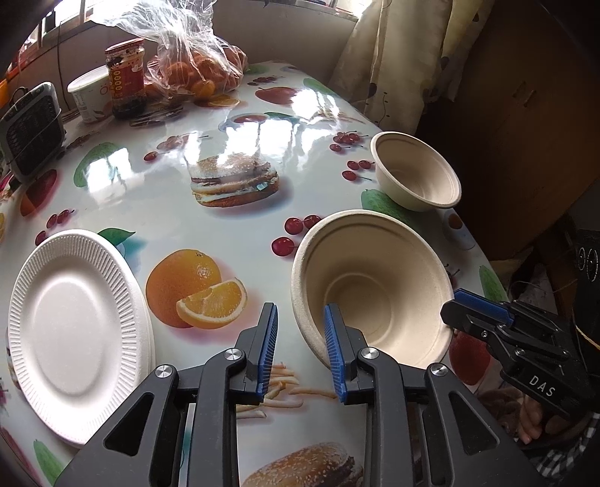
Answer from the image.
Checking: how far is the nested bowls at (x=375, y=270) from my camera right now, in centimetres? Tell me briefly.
About 18.9 centimetres.
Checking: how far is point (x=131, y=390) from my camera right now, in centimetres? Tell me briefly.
About 9.4 centimetres.
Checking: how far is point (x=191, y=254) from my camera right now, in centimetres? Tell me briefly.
About 17.7 centimetres.
